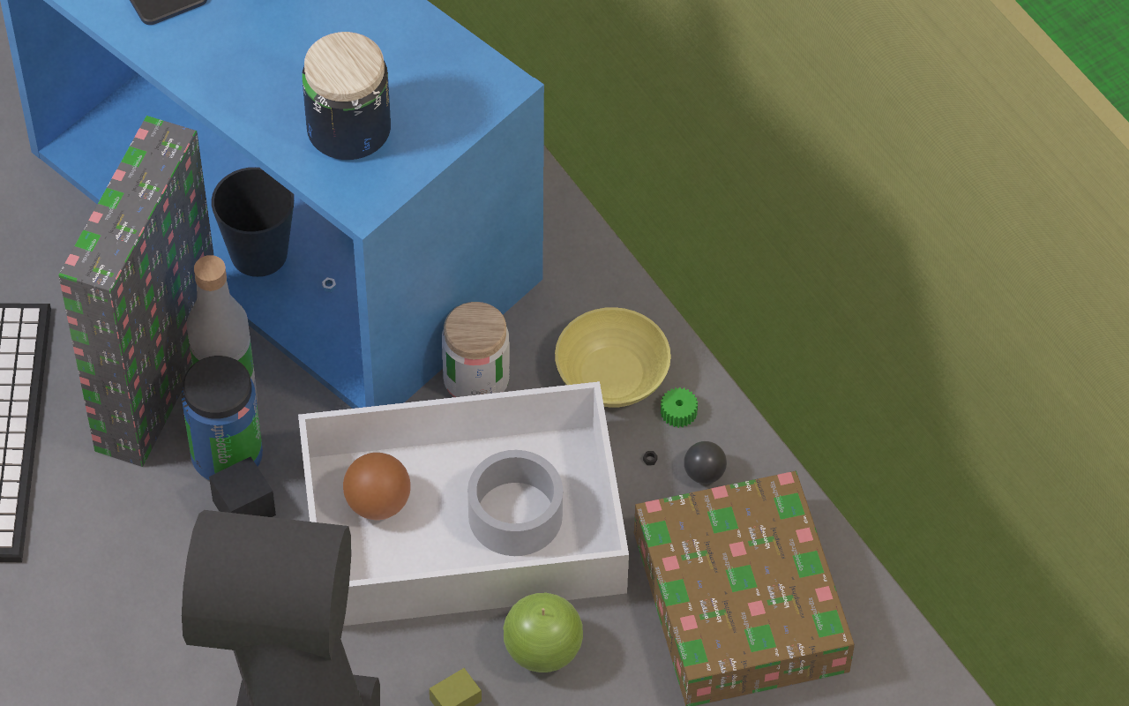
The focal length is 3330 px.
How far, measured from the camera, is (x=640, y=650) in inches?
126.94

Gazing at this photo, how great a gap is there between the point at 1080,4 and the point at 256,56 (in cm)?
172.9

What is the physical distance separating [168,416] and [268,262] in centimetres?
19.3

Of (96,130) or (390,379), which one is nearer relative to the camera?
(390,379)

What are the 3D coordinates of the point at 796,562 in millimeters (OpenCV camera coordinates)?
(224, 202, 3215)

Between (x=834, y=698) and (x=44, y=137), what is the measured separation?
3.409 ft

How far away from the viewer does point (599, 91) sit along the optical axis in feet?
13.714

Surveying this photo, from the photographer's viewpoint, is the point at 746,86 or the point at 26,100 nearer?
the point at 26,100

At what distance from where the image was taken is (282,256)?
3.438 meters

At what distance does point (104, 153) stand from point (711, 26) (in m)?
0.718

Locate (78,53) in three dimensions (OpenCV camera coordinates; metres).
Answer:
(-0.508, -0.313, 3.484)

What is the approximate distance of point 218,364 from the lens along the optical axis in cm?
324.2

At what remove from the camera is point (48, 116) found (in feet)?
11.521

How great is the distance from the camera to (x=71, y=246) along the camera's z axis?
348.3cm

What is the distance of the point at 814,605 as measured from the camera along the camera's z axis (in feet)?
10.462

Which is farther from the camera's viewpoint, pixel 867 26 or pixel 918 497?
pixel 918 497

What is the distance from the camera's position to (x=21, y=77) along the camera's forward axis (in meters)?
3.432

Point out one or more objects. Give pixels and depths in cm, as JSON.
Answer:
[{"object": "block", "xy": [456, 691], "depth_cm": 317.2}]
